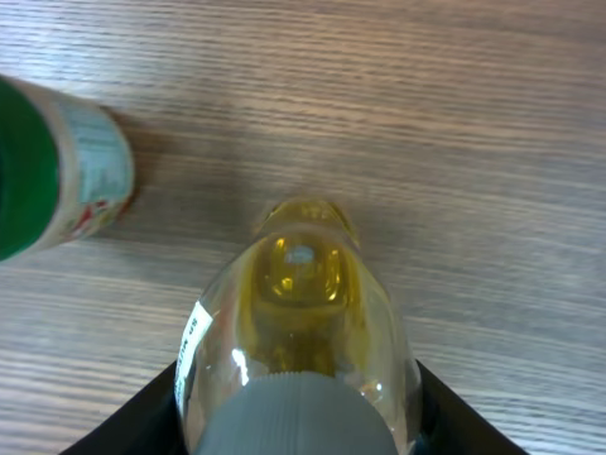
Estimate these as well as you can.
### Looking at this photo, is the point at (173, 425) farther from the camera than the point at (119, 119)?
No

### In this picture, how far from the camera is the point at (361, 133)? [centimetres] Roughly is fine. Leave out the unit.
19

### How far do you reckon the point at (255, 44) is from the point at (451, 219)? [centimetres] Roughly is fine. Leave out the unit.
12

